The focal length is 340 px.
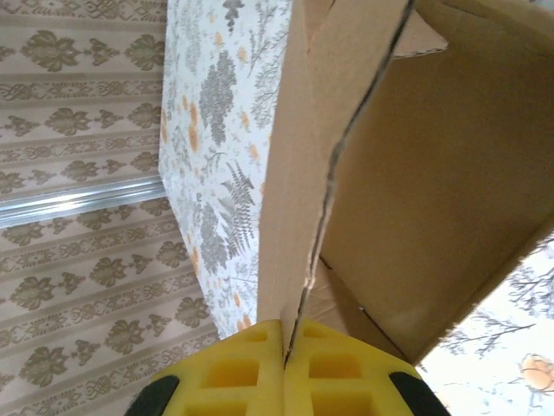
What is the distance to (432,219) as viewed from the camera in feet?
0.591

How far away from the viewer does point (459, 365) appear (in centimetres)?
19.0

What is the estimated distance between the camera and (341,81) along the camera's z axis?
0.211 feet

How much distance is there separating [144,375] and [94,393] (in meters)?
0.085

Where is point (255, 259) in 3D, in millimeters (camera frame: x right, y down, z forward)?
(-28, 62, 404)

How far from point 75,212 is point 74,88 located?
313mm

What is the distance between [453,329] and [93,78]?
0.611 meters

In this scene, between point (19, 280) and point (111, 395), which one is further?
point (19, 280)

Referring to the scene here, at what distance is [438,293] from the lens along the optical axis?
0.186 metres

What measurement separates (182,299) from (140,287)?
91mm

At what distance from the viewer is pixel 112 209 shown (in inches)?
31.00

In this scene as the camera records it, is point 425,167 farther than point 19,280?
No

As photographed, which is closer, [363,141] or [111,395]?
[363,141]

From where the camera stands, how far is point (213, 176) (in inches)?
18.59

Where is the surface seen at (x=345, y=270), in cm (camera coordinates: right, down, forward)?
(4.9, 4.7, 25.0)

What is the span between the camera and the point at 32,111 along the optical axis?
553 millimetres

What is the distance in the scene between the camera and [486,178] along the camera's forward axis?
0.500ft

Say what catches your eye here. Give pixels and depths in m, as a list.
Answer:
- box (433,173): 0.174 m
